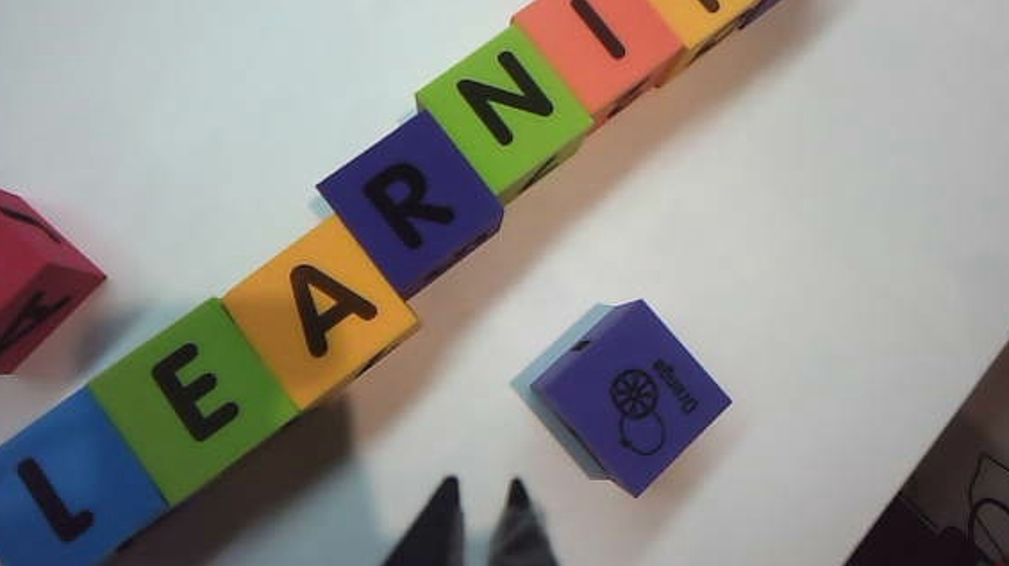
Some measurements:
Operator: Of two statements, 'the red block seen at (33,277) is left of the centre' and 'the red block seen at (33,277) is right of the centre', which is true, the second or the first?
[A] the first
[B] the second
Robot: [A] the first
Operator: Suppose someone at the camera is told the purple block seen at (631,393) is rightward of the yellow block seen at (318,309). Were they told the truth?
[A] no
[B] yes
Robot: [B] yes
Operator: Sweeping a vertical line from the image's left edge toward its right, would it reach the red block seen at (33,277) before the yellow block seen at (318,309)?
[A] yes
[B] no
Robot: [A] yes
